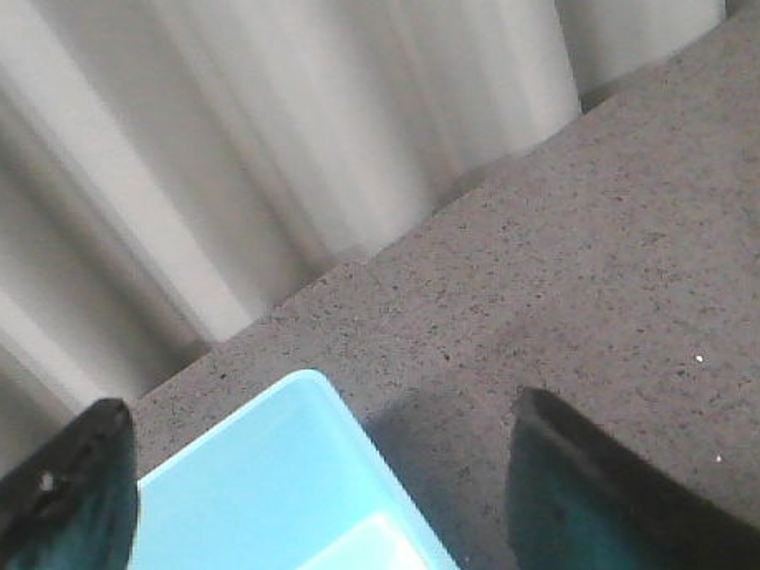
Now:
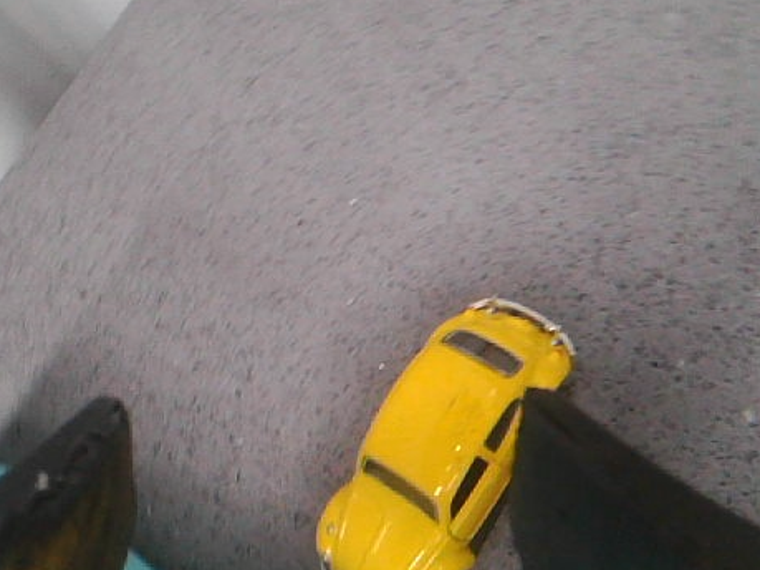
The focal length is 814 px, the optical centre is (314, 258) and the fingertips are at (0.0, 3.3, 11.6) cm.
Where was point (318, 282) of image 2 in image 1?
[687, 431]
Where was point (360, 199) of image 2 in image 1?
[750, 373]
